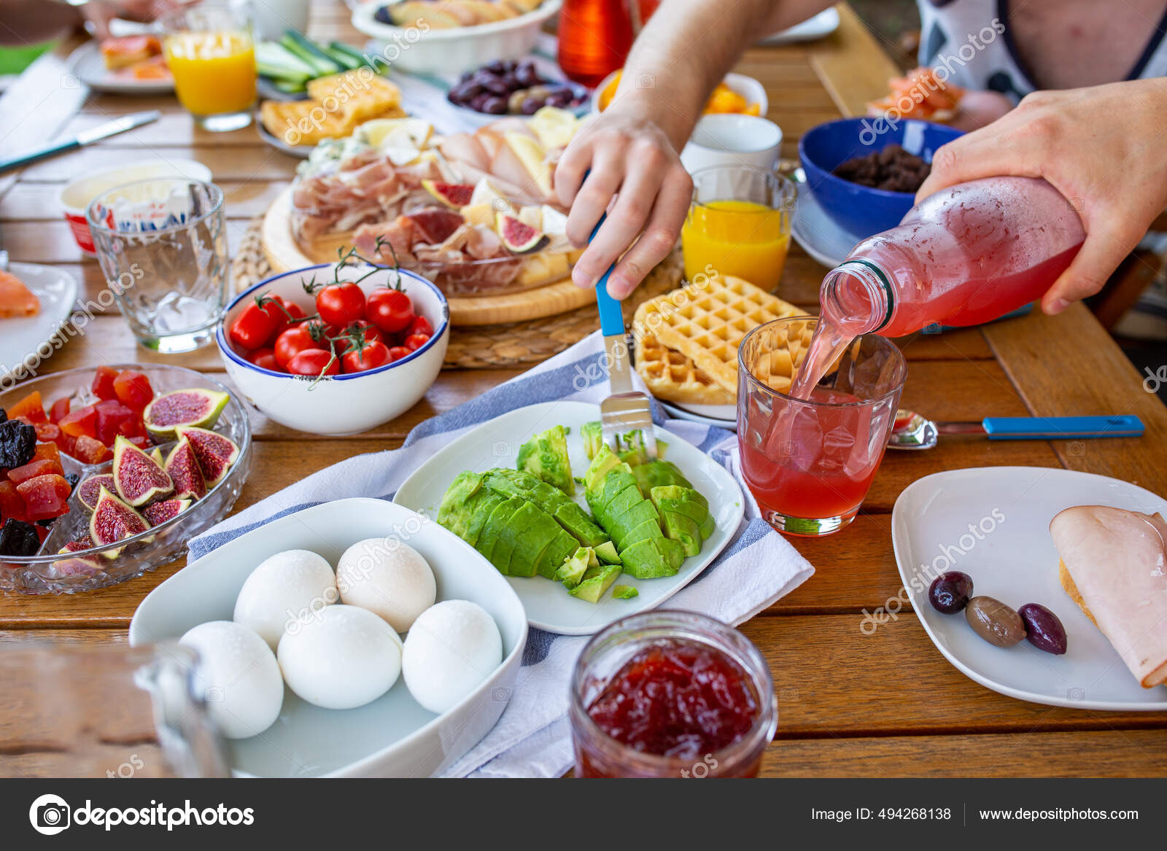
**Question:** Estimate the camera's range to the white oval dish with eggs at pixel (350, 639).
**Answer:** 60.7 centimeters

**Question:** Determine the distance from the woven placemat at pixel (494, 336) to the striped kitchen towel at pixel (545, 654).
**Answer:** 36.2 centimeters

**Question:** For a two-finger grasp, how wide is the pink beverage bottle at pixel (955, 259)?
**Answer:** 8.6 centimeters

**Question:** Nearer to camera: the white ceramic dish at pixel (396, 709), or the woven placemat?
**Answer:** The white ceramic dish

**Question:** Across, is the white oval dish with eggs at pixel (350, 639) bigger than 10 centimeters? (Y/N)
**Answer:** Y

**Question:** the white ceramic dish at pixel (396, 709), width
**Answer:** 19.2 centimeters

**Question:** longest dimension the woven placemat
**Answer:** 36.3 centimeters

